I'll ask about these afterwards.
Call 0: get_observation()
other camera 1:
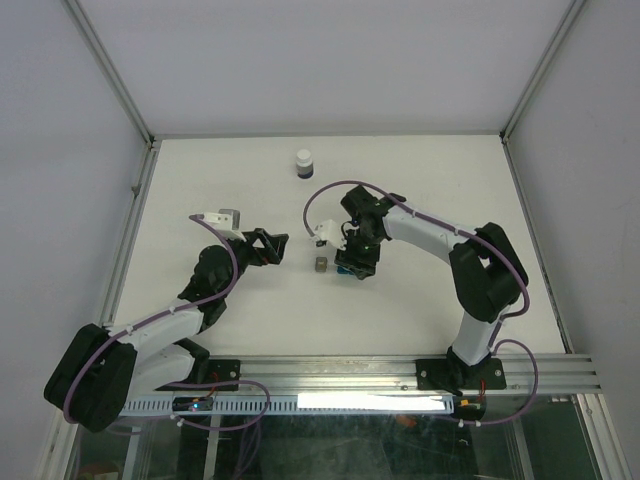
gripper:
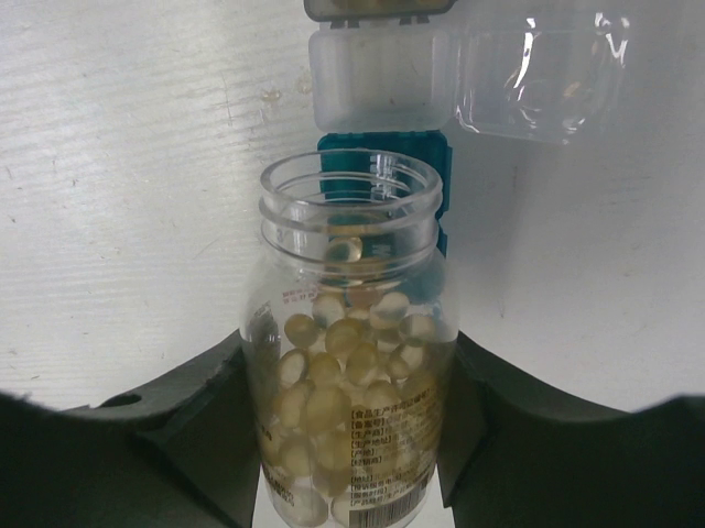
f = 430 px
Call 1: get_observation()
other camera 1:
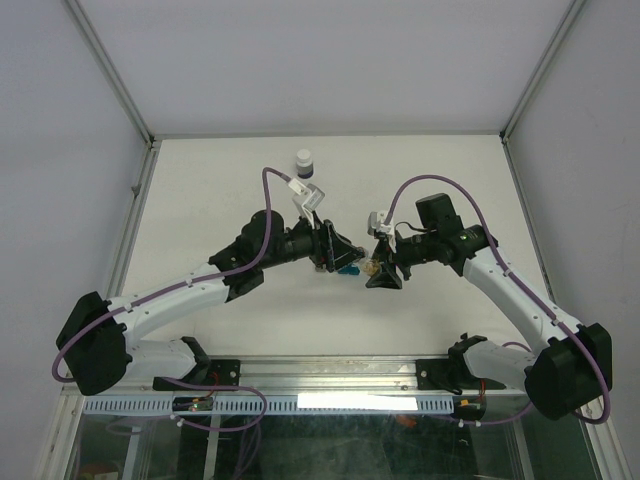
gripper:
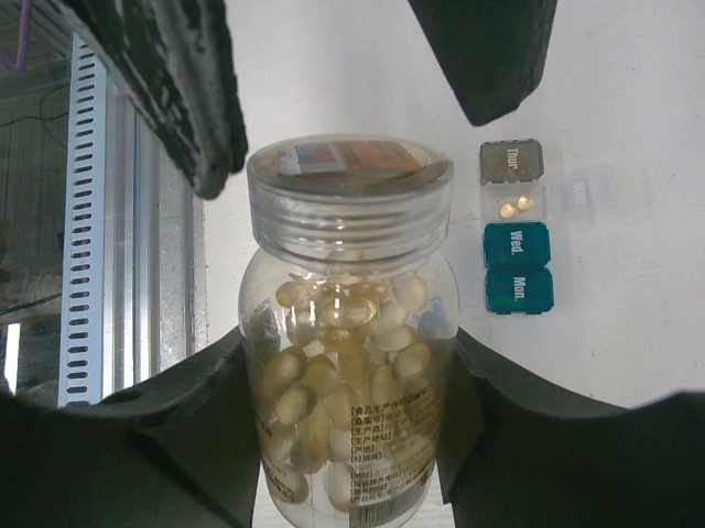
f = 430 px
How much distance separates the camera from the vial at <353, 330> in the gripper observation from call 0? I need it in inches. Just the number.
3.4
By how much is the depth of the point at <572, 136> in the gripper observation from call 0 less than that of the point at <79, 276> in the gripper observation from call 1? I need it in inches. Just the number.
8.1
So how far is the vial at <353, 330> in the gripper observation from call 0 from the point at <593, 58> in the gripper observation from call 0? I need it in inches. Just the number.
4.5
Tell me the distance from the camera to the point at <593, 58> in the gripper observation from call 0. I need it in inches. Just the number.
5.1
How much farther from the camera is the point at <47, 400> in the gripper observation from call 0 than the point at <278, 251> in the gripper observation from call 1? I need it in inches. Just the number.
6.2
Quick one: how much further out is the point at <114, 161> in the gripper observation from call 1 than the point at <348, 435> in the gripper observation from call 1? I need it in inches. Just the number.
10.7
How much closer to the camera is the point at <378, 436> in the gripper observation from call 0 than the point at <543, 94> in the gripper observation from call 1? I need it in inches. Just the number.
8.5
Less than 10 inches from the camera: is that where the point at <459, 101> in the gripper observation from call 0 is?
Yep
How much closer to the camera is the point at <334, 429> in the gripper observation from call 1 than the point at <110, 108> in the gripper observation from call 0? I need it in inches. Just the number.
2.4
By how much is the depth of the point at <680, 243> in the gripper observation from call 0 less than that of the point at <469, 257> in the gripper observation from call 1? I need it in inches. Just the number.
5.5
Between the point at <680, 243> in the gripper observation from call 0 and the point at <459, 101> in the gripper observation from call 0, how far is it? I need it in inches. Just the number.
3.9
